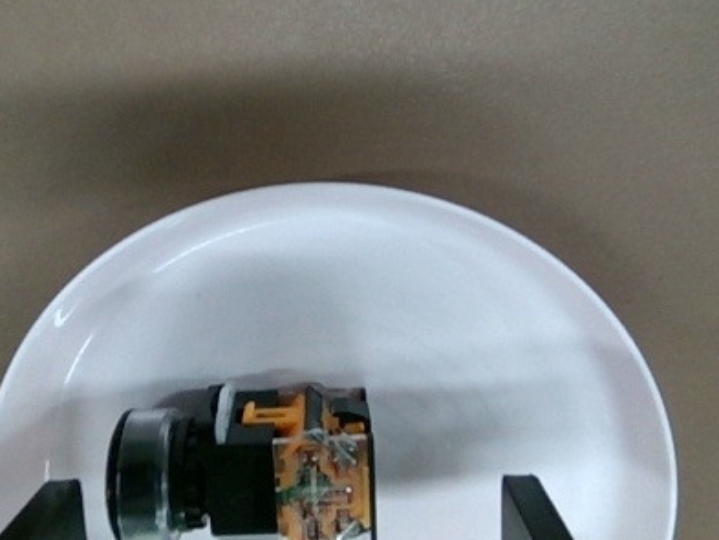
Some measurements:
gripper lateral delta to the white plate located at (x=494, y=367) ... Right 5.4 centimeters
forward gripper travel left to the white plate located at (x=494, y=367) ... 3.4 centimeters
